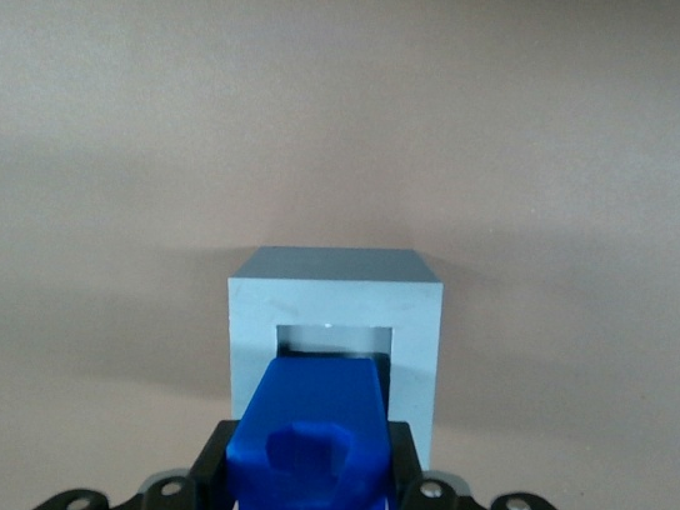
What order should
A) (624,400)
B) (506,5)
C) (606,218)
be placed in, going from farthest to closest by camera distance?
(624,400) → (606,218) → (506,5)

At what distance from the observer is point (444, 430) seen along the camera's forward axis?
0.302 metres

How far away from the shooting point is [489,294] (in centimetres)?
28.5

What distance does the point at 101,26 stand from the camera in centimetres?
25.6

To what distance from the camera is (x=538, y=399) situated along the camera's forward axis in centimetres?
29.8

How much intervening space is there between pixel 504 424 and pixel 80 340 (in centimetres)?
26.7

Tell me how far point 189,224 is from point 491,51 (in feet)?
0.628

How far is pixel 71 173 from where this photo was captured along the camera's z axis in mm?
270

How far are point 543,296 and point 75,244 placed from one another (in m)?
0.275

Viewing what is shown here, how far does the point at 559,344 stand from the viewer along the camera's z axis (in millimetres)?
291

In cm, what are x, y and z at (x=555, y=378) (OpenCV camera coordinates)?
(13.5, 7.7, 29.6)

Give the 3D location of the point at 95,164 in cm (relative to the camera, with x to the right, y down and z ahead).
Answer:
(-13.5, -5.0, 26.9)

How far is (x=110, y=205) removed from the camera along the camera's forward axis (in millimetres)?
274

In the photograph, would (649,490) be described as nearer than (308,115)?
No

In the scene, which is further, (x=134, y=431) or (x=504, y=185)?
(x=134, y=431)

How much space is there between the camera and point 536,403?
29.9 centimetres

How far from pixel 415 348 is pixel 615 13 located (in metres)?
0.211

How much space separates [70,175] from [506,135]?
24.3cm

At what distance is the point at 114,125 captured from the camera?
0.870 ft

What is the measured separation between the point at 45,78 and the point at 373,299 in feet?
0.696

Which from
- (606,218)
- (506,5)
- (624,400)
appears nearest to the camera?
(506,5)

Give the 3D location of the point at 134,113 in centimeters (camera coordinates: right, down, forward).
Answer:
(-11.1, -7.7, 26.4)

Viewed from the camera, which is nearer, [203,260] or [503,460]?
[203,260]
